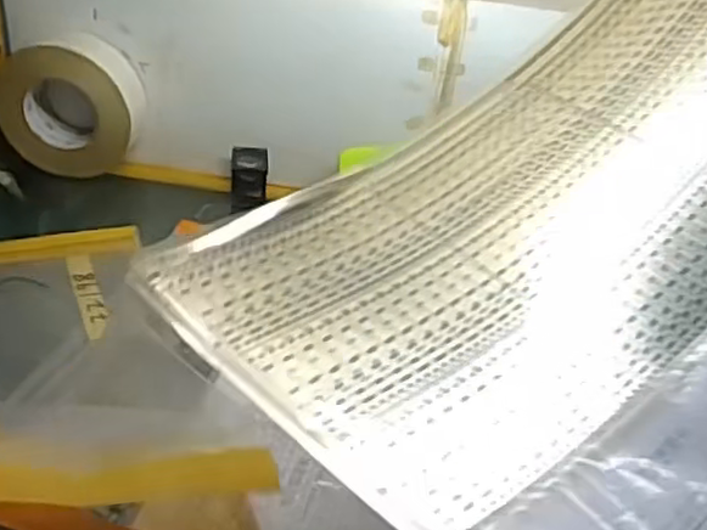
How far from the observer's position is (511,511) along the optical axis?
0.897ft

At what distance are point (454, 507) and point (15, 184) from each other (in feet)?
2.519

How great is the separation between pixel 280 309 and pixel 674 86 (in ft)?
0.925

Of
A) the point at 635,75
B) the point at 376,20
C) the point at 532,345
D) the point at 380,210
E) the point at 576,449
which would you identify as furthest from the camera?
the point at 376,20

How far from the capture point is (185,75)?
0.880m

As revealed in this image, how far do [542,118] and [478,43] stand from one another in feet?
1.175

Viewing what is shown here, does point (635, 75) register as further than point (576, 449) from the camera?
Yes

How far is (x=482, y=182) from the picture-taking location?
0.453 meters

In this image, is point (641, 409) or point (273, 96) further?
point (273, 96)

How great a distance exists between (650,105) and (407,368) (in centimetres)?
24.7

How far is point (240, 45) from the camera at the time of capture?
2.843 feet

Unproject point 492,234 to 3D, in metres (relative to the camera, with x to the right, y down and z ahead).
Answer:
(0.074, -0.016, 0.426)

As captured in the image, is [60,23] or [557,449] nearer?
[557,449]

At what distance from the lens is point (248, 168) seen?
0.876 meters

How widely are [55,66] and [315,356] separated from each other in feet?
2.029

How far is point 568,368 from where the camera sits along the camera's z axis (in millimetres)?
355

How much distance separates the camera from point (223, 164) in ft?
2.951

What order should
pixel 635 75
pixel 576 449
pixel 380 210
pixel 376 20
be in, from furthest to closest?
pixel 376 20 > pixel 635 75 > pixel 380 210 > pixel 576 449

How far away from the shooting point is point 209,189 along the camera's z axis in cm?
90.9

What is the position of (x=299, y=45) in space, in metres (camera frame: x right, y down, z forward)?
(-0.057, -0.235, 0.865)

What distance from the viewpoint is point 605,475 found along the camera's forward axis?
0.979 feet

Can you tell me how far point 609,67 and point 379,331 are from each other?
0.257 m

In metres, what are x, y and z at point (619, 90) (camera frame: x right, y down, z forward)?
(0.162, -0.106, 0.491)
